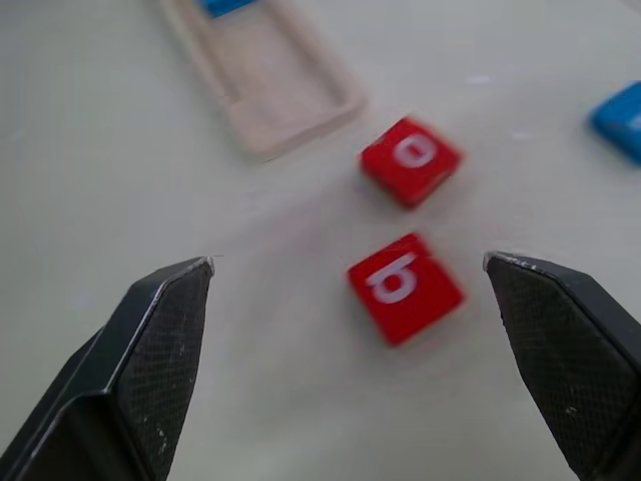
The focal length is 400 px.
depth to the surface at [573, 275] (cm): 7.5
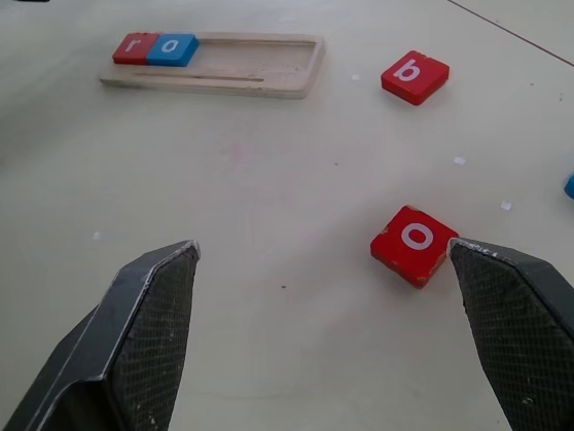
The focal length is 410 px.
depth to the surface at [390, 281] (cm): 18.0
